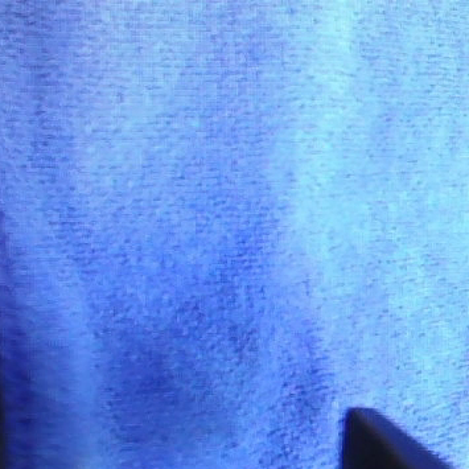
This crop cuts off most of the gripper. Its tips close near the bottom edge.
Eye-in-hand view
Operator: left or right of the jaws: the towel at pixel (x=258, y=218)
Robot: Confirmed: right.
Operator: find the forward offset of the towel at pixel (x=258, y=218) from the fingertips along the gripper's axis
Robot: The towel at pixel (x=258, y=218) is 0.018 metres ahead.
